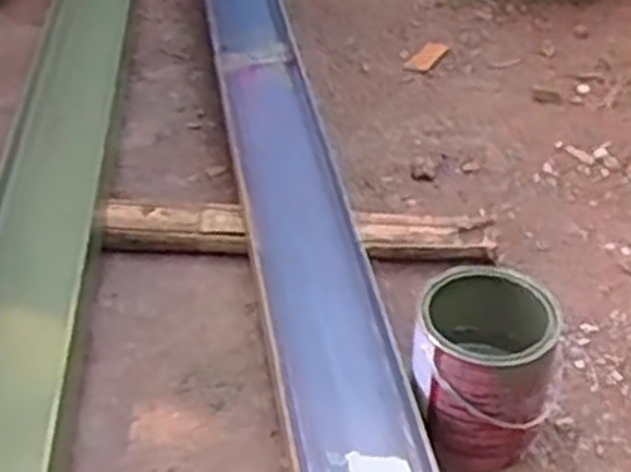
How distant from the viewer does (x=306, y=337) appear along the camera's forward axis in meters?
1.21

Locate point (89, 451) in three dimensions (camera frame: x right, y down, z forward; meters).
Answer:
(-0.279, 0.267, 1.152)

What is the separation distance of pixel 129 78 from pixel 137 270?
626 mm

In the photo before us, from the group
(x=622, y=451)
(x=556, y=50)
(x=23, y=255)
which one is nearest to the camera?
(x=622, y=451)

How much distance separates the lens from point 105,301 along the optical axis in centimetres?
133.4

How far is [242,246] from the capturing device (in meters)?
1.42

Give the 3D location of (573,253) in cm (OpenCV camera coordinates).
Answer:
(40.6, 2.8, 143.2)

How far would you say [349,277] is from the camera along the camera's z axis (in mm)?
1334

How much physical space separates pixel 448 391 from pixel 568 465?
0.678 feet

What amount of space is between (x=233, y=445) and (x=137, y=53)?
1123 mm

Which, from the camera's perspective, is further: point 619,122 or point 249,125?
point 619,122

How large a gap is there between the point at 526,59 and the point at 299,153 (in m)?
0.66

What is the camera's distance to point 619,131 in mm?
1743

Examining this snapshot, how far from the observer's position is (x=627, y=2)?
2.21m

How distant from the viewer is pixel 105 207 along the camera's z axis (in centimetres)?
146.0

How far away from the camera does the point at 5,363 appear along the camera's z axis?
3.828 ft

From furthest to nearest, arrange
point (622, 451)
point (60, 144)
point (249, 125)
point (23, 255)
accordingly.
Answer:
point (249, 125) > point (60, 144) > point (23, 255) > point (622, 451)

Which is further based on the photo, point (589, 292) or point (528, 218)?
point (528, 218)

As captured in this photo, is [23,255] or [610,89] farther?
[610,89]

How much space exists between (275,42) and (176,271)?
0.62 m

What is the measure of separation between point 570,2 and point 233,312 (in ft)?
4.54

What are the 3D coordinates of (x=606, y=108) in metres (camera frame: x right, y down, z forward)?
(0.575, -0.252, 1.798)

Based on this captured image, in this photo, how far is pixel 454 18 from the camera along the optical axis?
82.53 inches
